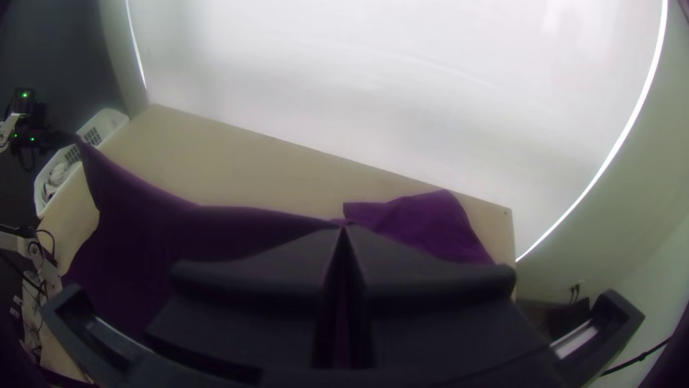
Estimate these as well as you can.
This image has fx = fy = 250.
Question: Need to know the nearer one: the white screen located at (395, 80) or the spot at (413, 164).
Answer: The white screen located at (395, 80)

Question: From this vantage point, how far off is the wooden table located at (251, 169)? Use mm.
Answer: 519 mm

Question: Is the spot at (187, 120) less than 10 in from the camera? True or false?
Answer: False

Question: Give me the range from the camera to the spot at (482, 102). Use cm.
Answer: 48.1 cm

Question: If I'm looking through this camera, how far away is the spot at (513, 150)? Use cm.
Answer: 51.7 cm

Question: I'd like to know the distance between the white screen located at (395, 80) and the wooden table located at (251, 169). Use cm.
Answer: 38.1 cm

